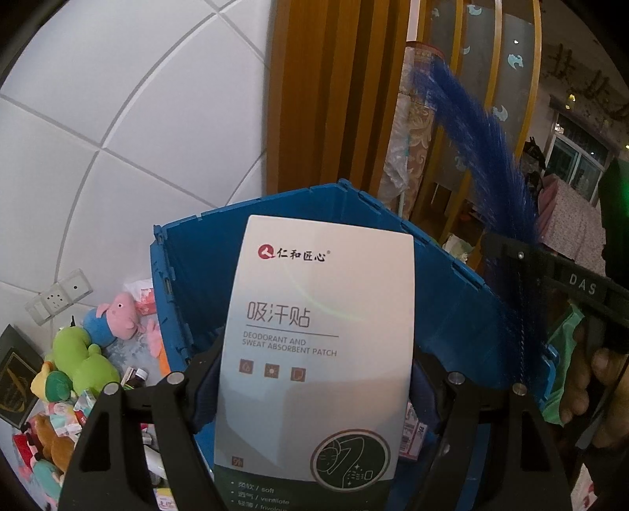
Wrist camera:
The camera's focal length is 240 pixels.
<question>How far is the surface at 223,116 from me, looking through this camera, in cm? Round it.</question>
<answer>Approximately 52 cm.</answer>
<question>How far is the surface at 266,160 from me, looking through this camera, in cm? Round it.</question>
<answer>Approximately 65 cm.</answer>
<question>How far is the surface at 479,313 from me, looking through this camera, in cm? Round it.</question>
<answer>Approximately 31 cm.</answer>
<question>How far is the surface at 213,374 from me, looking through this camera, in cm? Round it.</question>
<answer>Approximately 8 cm.</answer>
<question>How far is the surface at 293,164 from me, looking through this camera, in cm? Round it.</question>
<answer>Approximately 64 cm.</answer>
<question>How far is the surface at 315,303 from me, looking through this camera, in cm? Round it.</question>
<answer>Approximately 9 cm.</answer>
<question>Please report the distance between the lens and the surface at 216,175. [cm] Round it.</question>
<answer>61 cm or so.</answer>
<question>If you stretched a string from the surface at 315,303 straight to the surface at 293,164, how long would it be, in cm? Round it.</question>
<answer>63 cm</answer>
